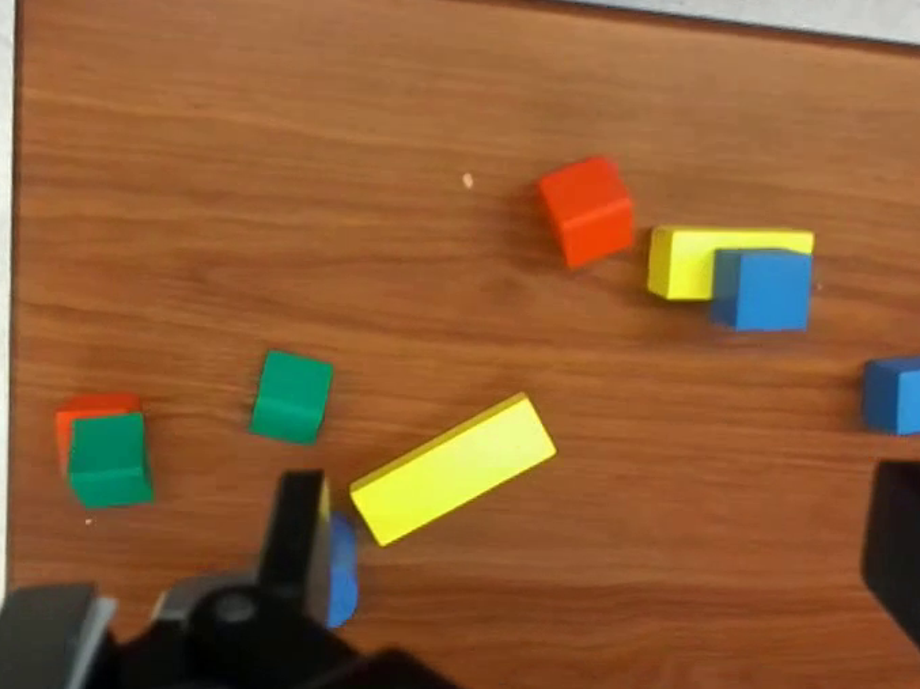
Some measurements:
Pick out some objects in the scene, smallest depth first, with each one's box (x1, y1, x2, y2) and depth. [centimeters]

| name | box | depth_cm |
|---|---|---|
| blue cube | [711, 250, 811, 332] | 38.9 |
| red cube | [538, 156, 633, 268] | 39.3 |
| green cube | [68, 413, 154, 508] | 40.6 |
| yellow rectangular block | [647, 227, 814, 300] | 41.5 |
| red cube | [54, 393, 143, 472] | 43.0 |
| green cube | [250, 351, 333, 444] | 43.1 |
| yellow rectangular block | [351, 393, 556, 545] | 44.8 |

